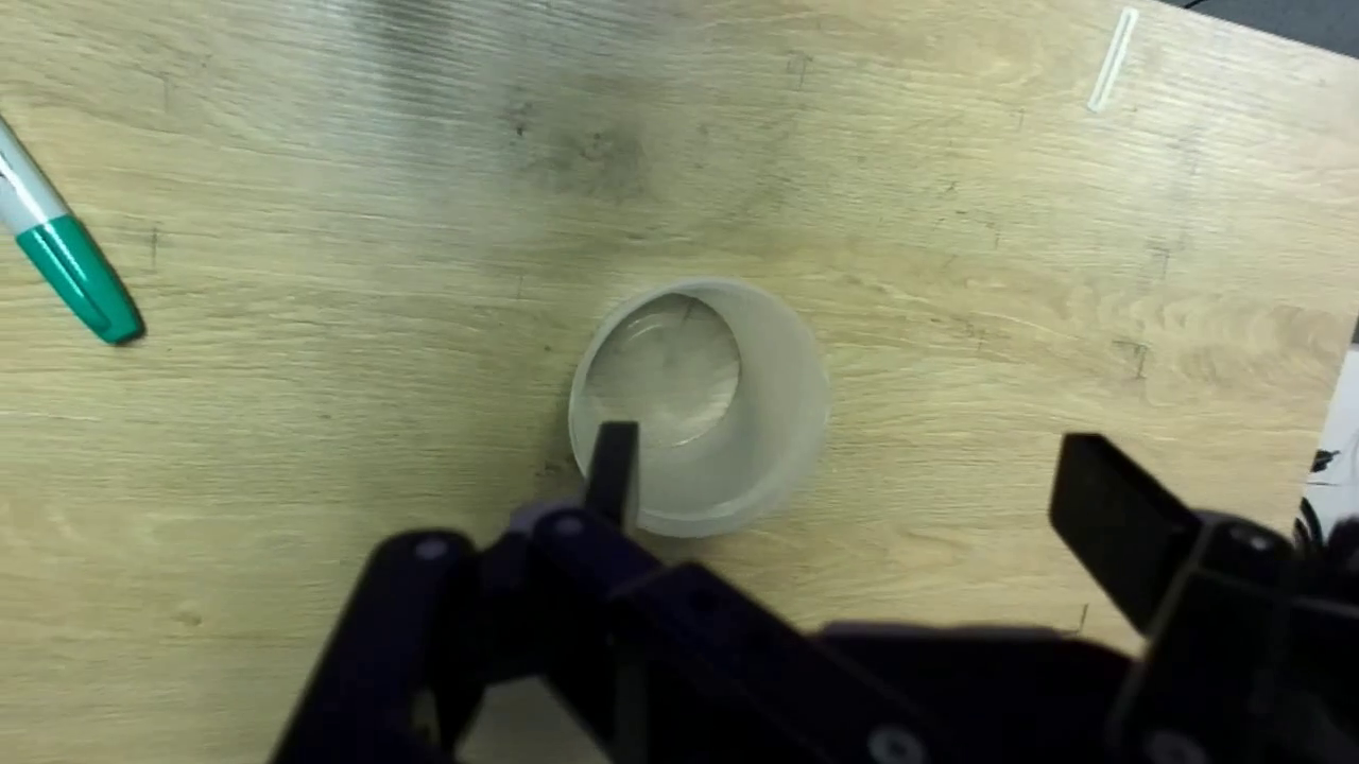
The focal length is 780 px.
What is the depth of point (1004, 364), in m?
0.460
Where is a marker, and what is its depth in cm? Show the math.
Location: (54, 240)
Edges: (29, 258), (78, 221)
Apparent span = √((78 − 29)² + (258 − 221)²) = 61 px
True span ≈ 2.4 cm
Distance from the camera = focal length × true span / apparent span = 780 × 2.4 / 61 = 30.7 cm
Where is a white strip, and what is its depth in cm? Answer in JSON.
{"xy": [1116, 54], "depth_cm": 43.4}
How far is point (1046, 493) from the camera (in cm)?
48.9
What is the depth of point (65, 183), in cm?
32.0
